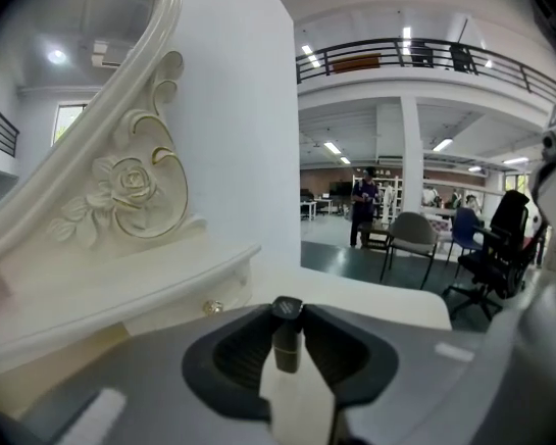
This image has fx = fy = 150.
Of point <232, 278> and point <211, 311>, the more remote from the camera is point <232, 278>.
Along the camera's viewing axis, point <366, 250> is 236.9 centimetres out.
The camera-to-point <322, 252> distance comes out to 242.2 centimetres.
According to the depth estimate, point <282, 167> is 57.8 centimetres from the camera.
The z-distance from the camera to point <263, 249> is 51.8 centimetres.
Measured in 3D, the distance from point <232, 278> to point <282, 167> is 48.9 centimetres.
